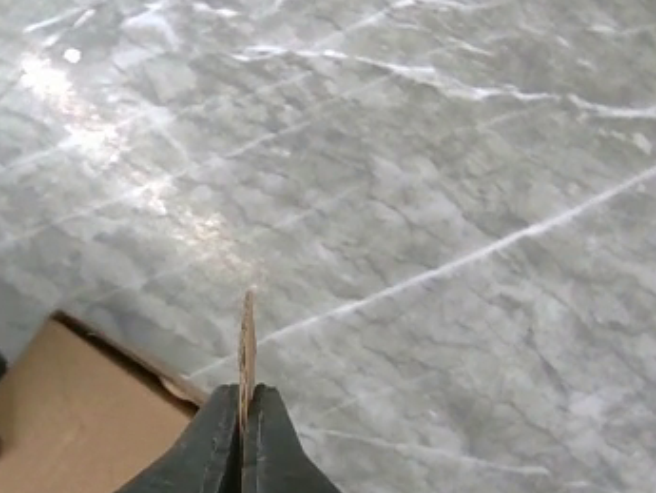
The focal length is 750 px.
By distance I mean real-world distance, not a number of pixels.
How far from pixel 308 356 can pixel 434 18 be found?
0.483 feet

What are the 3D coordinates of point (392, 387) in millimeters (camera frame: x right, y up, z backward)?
(24, -53, -279)

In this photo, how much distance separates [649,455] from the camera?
0.912 ft

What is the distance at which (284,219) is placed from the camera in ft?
0.959

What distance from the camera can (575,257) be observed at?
29.5cm

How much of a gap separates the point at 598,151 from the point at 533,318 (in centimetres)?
7.2

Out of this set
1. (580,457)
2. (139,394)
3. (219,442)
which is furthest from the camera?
(580,457)

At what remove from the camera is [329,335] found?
0.926 feet

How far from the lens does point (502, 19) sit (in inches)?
12.49

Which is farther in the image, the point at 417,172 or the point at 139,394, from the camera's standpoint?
the point at 417,172

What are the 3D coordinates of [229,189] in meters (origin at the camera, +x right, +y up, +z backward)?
(-0.039, 0.022, -0.294)

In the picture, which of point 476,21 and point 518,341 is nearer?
point 518,341

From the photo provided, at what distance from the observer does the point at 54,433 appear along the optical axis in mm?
171

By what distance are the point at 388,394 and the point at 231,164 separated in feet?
0.355

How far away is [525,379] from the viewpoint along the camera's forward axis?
282 millimetres

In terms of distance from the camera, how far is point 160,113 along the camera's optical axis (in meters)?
0.301

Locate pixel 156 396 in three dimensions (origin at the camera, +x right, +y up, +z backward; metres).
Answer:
(-0.041, -0.036, -0.174)

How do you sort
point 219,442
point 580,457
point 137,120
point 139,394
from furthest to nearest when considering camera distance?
1. point 137,120
2. point 580,457
3. point 139,394
4. point 219,442

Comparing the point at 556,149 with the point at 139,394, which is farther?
the point at 556,149

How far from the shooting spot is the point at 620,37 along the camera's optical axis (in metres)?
0.318

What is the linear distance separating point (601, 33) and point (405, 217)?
0.367ft

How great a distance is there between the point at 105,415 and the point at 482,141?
0.629ft

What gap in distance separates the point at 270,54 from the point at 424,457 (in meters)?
0.170
